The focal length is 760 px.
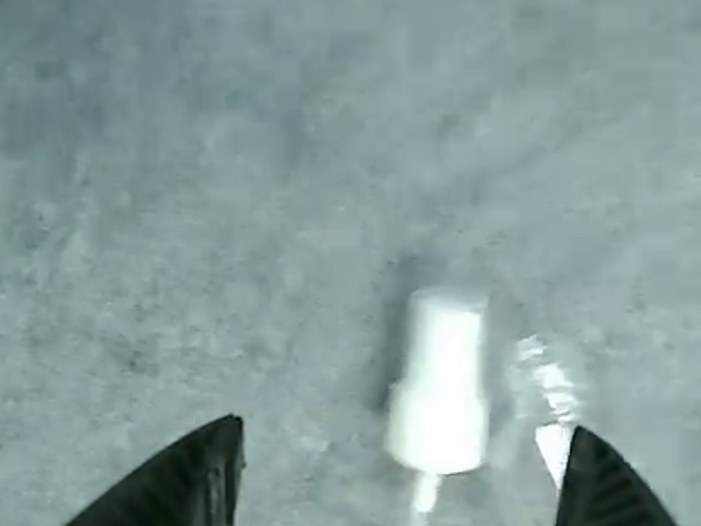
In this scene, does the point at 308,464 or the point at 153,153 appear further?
the point at 308,464

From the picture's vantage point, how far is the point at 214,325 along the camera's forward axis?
18.8 cm

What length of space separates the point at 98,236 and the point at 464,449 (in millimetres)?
105

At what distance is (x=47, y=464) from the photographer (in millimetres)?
198

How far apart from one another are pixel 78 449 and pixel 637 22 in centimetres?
17.1

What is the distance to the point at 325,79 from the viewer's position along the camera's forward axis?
0.174m

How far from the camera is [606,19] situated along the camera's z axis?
172 millimetres

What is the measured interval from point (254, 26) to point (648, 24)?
8.6 centimetres

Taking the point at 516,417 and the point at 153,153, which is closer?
the point at 153,153

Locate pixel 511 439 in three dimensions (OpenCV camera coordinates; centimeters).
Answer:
(4.3, 4.7, 20.0)

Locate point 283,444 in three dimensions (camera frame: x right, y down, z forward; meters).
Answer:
(-0.018, 0.048, 0.199)

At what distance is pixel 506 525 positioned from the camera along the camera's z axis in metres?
0.208

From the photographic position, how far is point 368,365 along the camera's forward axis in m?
0.193

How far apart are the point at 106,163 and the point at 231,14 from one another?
45 mm

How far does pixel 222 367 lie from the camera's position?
192mm

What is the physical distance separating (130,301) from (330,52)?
0.077 meters

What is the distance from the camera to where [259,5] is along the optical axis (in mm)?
169

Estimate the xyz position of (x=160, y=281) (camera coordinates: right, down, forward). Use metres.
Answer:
(-0.047, 0.005, 0.185)

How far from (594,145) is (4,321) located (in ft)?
0.488

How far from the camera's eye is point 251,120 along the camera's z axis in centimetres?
17.5
